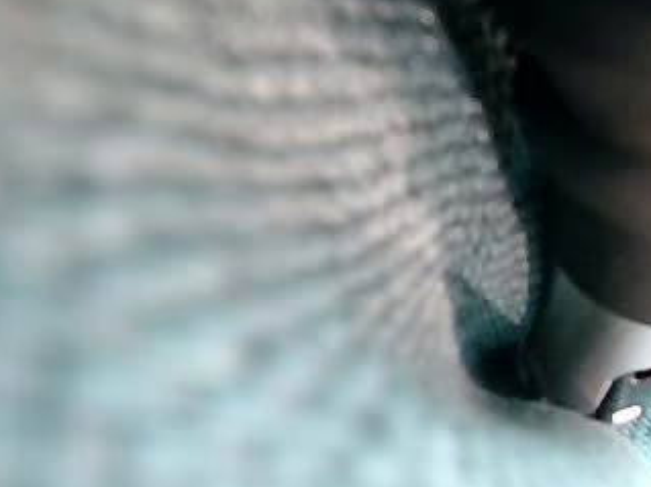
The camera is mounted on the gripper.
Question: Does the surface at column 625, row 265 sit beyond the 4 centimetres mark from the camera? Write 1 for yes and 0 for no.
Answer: 1

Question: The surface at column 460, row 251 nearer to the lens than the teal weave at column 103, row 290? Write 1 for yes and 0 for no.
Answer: 0

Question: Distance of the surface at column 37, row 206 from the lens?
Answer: Roughly 4.0 centimetres.

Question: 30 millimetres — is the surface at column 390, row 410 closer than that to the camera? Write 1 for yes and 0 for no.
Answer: 0

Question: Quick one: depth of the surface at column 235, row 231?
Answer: Roughly 4.3 centimetres.

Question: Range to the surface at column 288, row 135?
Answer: Roughly 4.9 centimetres.

